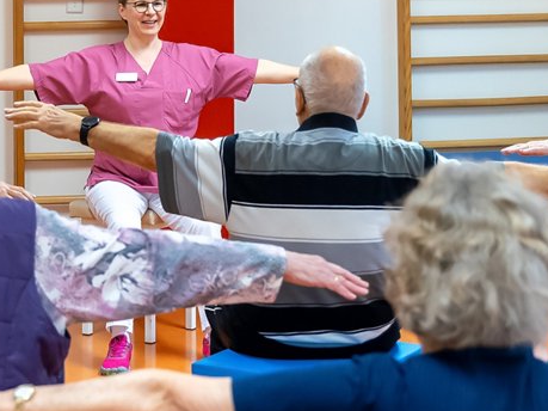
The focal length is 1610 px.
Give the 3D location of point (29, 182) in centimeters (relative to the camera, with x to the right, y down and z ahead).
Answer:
(-112, -11, 737)

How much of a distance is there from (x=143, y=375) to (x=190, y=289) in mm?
748

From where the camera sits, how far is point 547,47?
784 centimetres

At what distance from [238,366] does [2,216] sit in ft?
3.78

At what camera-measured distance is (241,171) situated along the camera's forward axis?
3.29 metres

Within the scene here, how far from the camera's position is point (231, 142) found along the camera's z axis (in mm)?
3290

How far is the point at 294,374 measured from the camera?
5.35 feet

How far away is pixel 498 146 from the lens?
7861 millimetres

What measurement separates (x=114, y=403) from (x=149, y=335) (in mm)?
4316

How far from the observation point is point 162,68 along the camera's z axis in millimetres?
5719

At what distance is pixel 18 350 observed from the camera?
2.24m

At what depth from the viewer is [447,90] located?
775 cm

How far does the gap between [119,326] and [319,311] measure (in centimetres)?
238

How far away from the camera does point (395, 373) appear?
1640 millimetres

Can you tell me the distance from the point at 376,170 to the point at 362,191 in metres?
0.05

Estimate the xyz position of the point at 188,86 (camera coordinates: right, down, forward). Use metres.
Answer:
(-0.31, -0.42, 5.74)

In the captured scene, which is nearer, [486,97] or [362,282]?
[362,282]

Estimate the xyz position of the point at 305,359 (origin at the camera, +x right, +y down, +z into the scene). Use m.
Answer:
(0.07, 0.33, 3.44)

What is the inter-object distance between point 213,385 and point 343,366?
13cm
